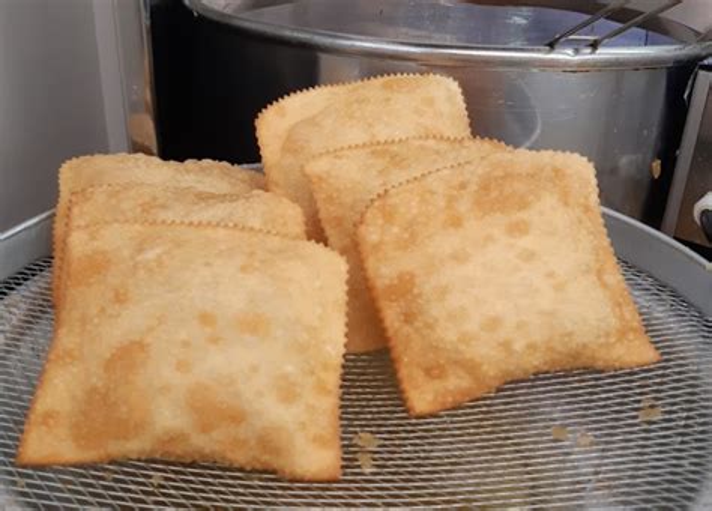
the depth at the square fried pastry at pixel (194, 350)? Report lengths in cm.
56.4 cm.
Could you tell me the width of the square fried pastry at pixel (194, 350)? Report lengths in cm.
13.0 cm.
